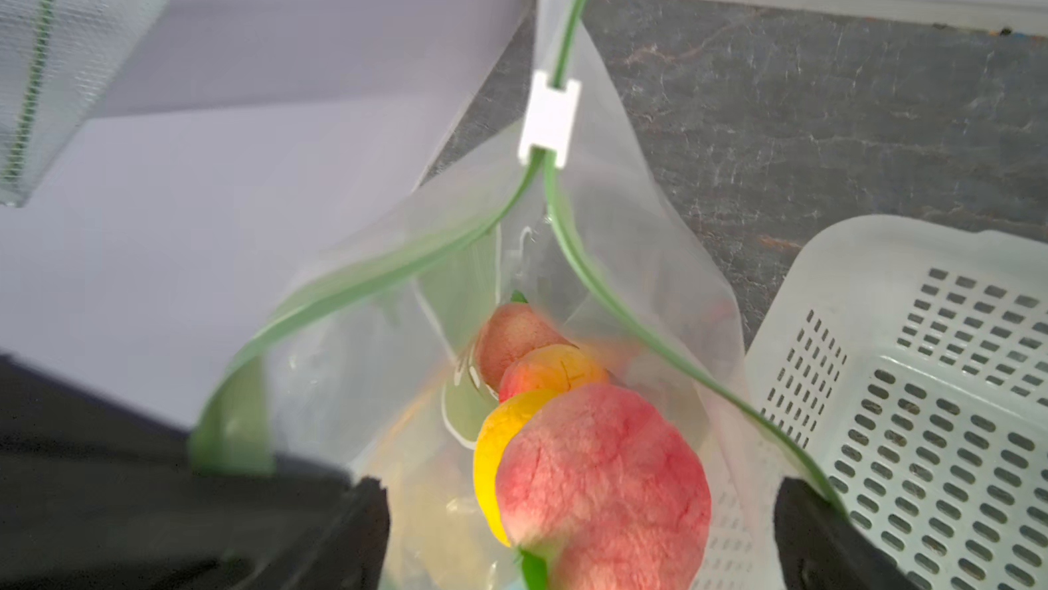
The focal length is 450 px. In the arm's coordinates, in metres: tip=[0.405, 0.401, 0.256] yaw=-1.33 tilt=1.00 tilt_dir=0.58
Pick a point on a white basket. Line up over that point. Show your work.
White basket: at (983, 372)
Going straight down, the gripper lands at: (749, 498)
Error right in the picture ≈ 0.129 m
Error up in the picture ≈ 0.056 m
Picture right, in the arm's axes = (cos(yaw), sin(yaw)) = (cos(-1.33), sin(-1.33)) = (0.238, -0.971)
Picture up, in the arm's axes = (-sin(yaw), cos(yaw)) = (0.971, 0.238)
Move = error right * picture right + error up * picture up = 0.129 * (0.238, -0.971) + 0.056 * (0.971, 0.238) = (0.085, -0.112) m
Goal = tip + move = (0.405, 0.401) + (0.085, -0.112) = (0.490, 0.289) m
Length of the move = sqrt(0.085^2 + (-0.112)^2) = 0.141 m
Lined up before the move (within 0.02 m)? 0.141 >= 0.02, so no
